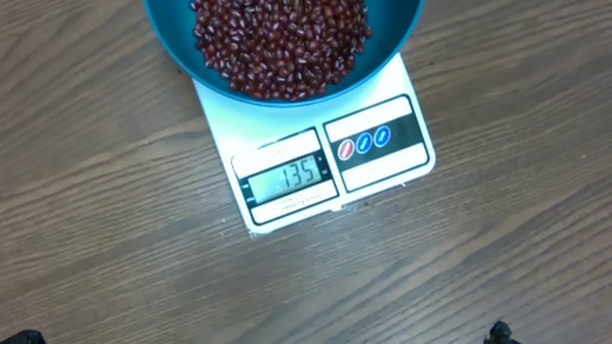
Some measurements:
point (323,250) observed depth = 35 cm
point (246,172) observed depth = 34 cm
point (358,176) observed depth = 34 cm
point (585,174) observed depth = 37 cm
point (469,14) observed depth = 38 cm
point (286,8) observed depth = 31 cm
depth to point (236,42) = 31 cm
